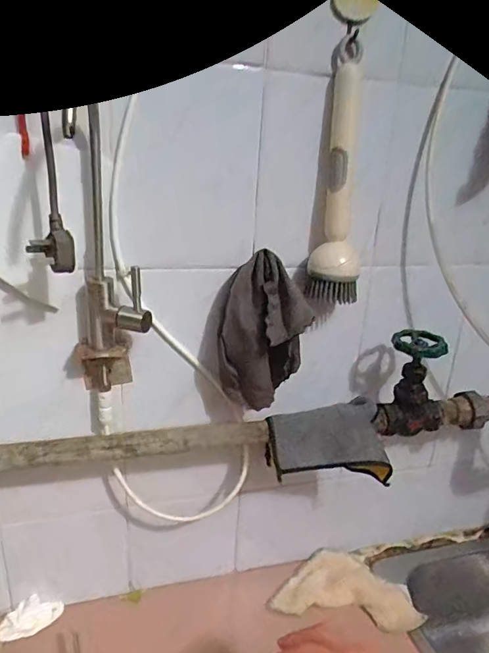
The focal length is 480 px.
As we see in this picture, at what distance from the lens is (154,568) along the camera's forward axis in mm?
654

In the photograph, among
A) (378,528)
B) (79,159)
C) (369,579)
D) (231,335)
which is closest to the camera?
(79,159)

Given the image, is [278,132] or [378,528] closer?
[278,132]

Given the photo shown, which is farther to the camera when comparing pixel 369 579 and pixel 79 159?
pixel 369 579

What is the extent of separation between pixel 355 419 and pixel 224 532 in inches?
10.39

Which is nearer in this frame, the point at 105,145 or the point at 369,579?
the point at 105,145

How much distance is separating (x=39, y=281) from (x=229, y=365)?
209mm

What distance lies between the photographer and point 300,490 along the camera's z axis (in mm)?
665

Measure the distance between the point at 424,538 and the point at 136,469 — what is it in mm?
486

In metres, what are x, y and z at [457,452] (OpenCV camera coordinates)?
(0.310, 0.183, 0.693)

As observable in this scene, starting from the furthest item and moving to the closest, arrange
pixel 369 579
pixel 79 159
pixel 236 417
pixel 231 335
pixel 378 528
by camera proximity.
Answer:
pixel 378 528 > pixel 369 579 > pixel 236 417 > pixel 231 335 > pixel 79 159

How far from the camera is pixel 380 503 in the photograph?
72.2cm

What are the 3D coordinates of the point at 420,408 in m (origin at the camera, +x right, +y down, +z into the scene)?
(0.207, 0.096, 0.561)

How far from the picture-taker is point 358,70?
0.456m

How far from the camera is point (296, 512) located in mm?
684

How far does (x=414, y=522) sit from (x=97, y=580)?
0.480 meters

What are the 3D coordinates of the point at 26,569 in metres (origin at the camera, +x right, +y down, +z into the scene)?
(-0.278, 0.310, 0.609)

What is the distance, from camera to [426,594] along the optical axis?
0.809m

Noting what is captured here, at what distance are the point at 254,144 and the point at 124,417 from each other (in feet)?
1.095

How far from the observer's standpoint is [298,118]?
473mm

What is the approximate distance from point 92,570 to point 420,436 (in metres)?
0.486

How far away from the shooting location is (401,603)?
64.4 cm

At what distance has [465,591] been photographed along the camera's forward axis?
31.37 inches
